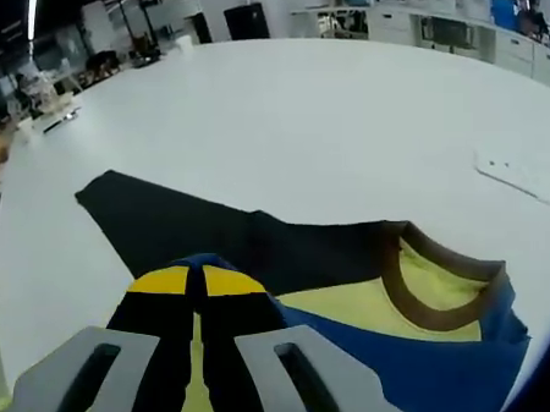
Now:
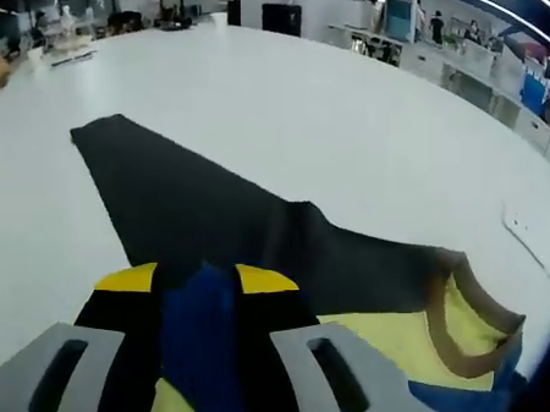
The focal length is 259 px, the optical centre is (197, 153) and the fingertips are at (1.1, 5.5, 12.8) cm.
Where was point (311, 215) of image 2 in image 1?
[263, 221]
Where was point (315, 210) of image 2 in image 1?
[266, 216]
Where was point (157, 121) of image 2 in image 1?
[143, 168]
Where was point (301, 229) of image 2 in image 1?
[259, 233]
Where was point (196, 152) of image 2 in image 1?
[179, 191]
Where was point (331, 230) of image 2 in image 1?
[284, 227]
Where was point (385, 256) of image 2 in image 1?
[335, 238]
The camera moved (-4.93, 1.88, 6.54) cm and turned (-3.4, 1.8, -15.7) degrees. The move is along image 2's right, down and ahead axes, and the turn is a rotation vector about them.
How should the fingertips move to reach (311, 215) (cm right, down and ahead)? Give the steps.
Same point in image 1: (263, 221)
Lens distortion: too large to triangulate
Depth by eye ≈ 18.5 cm
Right of the camera ≈ 8.9 cm
Down from the camera ≈ 4.9 cm
From the fingertips = (right, down, depth) - fingertips = (8.9, 4.9, 18.5) - (1.1, 5.5, 12.8) = (7.8, -0.6, 5.7) cm
Between the fingers? no
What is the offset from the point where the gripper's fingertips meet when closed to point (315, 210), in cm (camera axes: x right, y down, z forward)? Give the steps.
Same point in image 1: (266, 216)
Lens distortion: too large to triangulate
Depth by eye ≈ 18.7 cm
Right of the camera ≈ 9.4 cm
Down from the camera ≈ 4.6 cm
From the fingertips = (right, down, depth) - fingertips = (9.4, 4.6, 18.7) - (1.1, 5.5, 12.8) = (8.3, -0.9, 5.9) cm
Between the fingers? no
